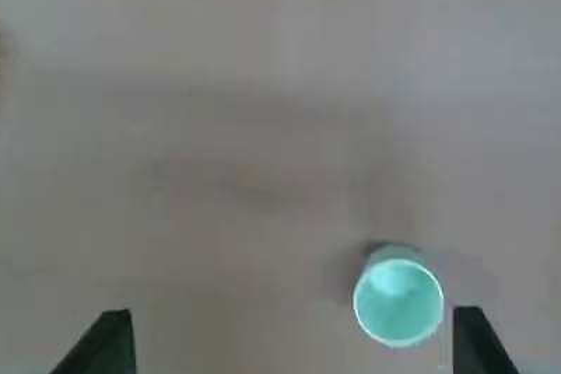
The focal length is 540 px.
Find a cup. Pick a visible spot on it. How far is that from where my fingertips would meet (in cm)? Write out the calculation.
Where the fingertips would meet: at (298, 311), depth ~ 15.6 cm
Cup: at (399, 299), depth ~ 53.7 cm
Forward = object depth - fingertip depth = 53.7 - 15.6 = 38.1 cm
Right of the fingertips ~ 8.0 cm
Down from the fingertips ~ 12.2 cm
Total distance = sqrt(forward**2 + right**2 + down**2) = sqrt(38.1**2 + 8.0**2 + 12.2**2) = 40.8 cm
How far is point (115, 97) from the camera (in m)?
0.56
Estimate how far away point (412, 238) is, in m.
0.55
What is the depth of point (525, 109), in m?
0.53
